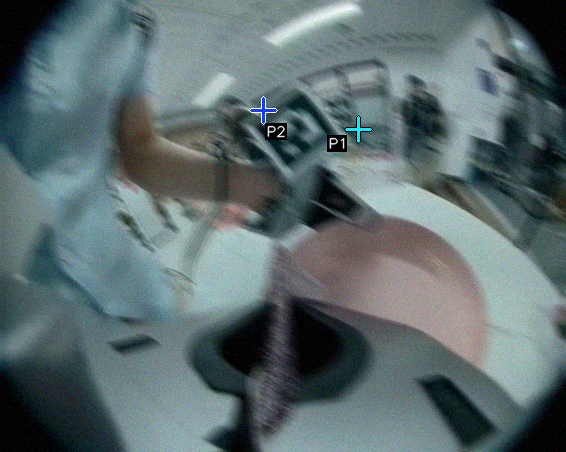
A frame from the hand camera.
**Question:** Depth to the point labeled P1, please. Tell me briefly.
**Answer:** I'd estimate 102.6 inches.

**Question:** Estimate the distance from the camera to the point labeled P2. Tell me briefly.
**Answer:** Approximately 3.8 inches.

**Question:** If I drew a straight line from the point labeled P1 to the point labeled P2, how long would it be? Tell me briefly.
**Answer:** Somewhere around 146.5 inches.

